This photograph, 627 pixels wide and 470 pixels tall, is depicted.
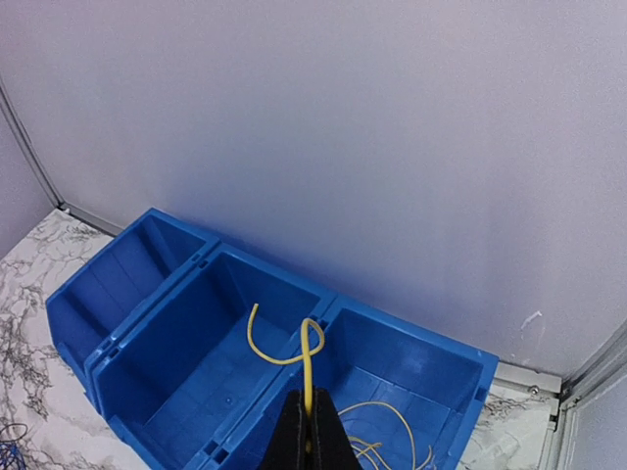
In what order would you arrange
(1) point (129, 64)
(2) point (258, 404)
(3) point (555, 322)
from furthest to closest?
(1) point (129, 64) → (3) point (555, 322) → (2) point (258, 404)

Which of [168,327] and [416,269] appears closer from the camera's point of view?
[416,269]

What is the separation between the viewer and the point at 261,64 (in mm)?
236

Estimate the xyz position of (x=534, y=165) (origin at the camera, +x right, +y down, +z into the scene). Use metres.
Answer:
(0.151, -0.044, 0.185)

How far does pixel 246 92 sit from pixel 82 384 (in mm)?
363

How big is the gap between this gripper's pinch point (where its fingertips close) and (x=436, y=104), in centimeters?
18.7

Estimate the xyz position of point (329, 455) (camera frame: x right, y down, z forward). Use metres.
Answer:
(0.005, 0.047, 0.061)

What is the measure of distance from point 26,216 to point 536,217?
1.09 meters

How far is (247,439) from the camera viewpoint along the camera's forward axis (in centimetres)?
21.4

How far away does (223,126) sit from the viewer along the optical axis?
30.0 cm

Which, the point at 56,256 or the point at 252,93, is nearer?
the point at 252,93

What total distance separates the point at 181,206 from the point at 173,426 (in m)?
0.28

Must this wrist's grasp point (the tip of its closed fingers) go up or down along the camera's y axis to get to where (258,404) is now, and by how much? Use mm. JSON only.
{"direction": "down", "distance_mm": 77}

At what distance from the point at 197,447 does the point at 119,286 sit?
245 mm

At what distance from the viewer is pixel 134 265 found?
1.437 feet

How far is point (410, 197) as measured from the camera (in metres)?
0.25

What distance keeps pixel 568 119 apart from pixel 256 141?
9.71 inches

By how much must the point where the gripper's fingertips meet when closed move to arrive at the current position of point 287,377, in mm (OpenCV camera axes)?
(-15, 60, 151)

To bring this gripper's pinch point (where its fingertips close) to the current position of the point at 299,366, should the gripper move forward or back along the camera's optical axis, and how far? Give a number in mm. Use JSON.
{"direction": "forward", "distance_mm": 157}

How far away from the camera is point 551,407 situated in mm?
278

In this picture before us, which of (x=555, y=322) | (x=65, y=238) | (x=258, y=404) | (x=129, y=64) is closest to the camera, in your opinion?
(x=258, y=404)

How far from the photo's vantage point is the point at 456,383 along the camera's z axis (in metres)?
0.26

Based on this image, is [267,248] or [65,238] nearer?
[267,248]

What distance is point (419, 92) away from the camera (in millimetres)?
195

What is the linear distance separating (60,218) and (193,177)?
598 mm

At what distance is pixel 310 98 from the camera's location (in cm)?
23.8

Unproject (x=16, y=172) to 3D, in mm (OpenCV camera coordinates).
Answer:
(-785, -163, 675)
